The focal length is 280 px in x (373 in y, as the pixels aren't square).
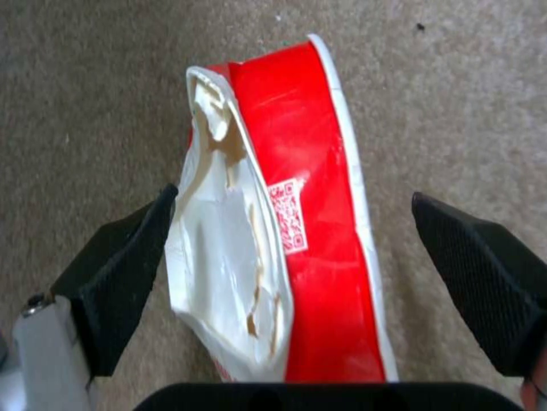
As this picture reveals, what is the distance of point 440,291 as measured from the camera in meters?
0.15

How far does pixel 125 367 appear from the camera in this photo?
0.488 feet

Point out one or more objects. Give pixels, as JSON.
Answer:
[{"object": "red-and-white wrapper", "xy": [285, 240]}, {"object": "carpet", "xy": [85, 86]}]

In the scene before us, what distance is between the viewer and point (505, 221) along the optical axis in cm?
15.9
